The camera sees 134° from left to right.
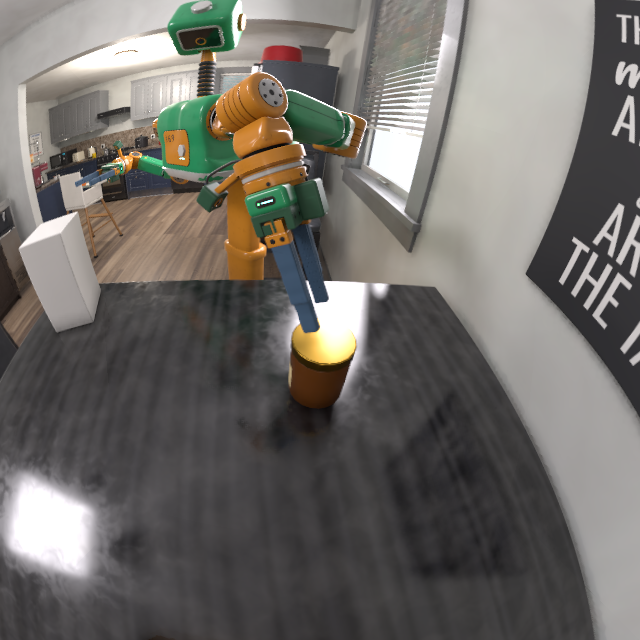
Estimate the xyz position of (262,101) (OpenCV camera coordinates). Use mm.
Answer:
(-49, -186, 178)

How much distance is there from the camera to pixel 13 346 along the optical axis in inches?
18.55

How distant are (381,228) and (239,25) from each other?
961 mm

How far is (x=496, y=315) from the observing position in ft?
1.698

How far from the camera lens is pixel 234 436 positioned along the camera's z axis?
320 millimetres

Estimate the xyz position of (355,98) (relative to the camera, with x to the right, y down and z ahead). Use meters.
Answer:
(0.223, -1.390, 1.314)

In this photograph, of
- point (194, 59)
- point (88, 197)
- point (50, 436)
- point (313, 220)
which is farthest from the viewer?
point (194, 59)

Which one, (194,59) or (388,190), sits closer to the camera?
(388,190)

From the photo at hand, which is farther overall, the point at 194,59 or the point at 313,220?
the point at 194,59

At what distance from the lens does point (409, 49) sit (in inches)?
27.75

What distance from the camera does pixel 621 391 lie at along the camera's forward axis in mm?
215

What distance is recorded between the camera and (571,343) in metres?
0.324

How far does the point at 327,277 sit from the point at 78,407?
1991 millimetres

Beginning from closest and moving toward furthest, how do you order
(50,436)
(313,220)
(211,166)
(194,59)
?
1. (50,436)
2. (211,166)
3. (313,220)
4. (194,59)

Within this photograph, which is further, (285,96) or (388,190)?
(388,190)

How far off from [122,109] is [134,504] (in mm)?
5468

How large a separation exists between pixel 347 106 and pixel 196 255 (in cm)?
186.5

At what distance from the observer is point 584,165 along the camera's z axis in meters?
0.237

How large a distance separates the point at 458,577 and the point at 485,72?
3.218 ft

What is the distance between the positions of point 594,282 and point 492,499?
1.162ft

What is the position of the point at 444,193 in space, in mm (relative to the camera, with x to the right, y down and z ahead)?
(360, -366, 677)

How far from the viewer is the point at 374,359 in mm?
456

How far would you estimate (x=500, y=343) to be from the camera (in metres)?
0.504
